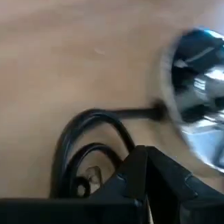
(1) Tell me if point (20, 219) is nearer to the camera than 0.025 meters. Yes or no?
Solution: no
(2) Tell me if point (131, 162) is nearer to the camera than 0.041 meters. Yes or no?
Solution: no
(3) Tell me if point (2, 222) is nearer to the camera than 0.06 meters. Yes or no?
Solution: yes
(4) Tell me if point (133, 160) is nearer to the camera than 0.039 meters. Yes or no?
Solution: no
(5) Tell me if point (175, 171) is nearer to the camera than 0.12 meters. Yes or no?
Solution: yes
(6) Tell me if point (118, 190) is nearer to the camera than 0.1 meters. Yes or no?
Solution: yes
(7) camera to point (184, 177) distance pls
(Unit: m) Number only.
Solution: 0.070
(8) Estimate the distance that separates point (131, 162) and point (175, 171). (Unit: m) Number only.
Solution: 0.017
